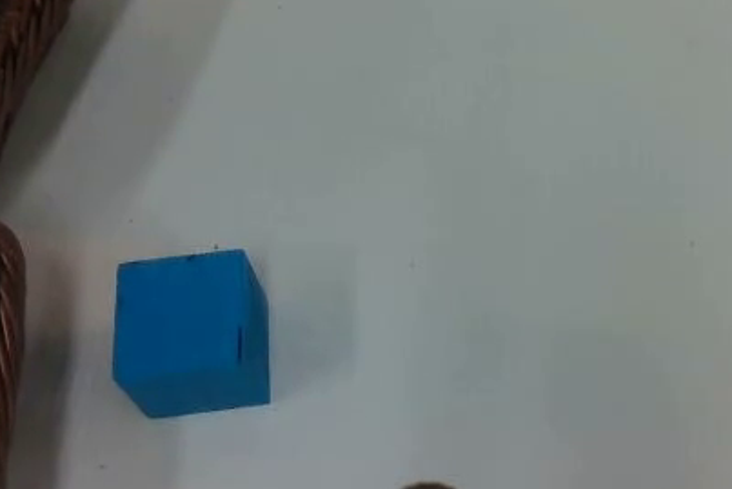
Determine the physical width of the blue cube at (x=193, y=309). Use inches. Around 2.5 in.
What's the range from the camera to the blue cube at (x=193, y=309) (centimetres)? Around 43.6 cm.
